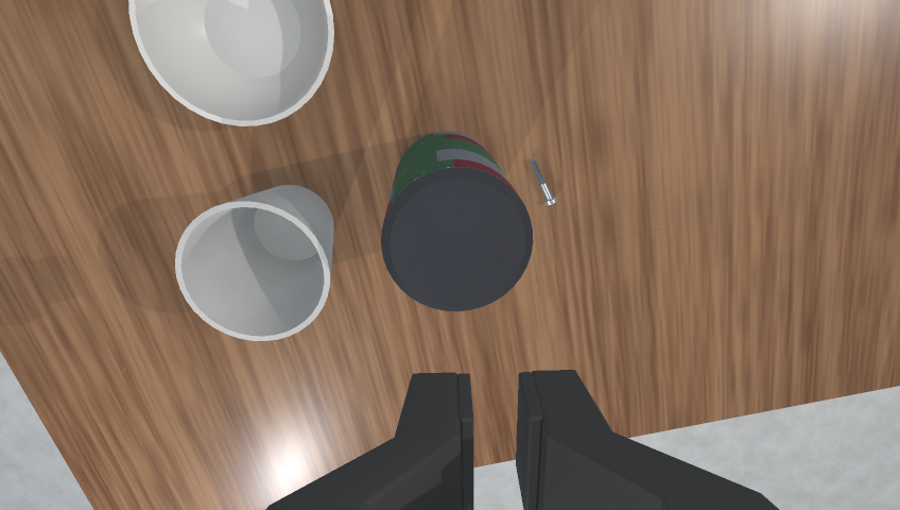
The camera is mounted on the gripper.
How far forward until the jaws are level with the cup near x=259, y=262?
8.5 inches

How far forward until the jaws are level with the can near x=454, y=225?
4.7 inches

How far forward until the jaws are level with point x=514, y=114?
9.6 inches

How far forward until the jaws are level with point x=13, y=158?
9.1 inches

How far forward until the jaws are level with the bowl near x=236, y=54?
9.2 inches

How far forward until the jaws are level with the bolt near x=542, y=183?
9.4 inches

